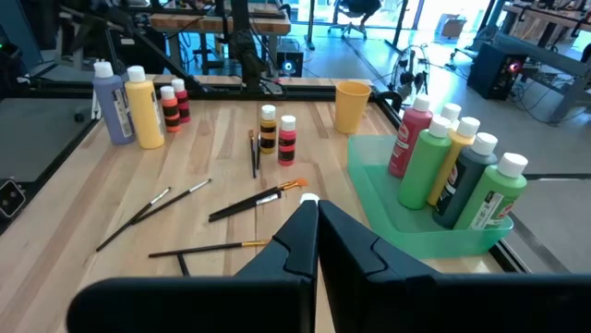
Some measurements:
Spin the picture half a turn in its own plane. Which side of the yellow paint bottle at column 146, row 117 is the ochre bottle at column 268, row 121 on then, right or left?
Answer: left
To push the yellow paint bottle at column 146, row 117 away from the ochre bottle at column 268, row 121, which side of the yellow paint bottle at column 146, row 117 does my hand go on, left or right, from the camera's view?
Answer: right
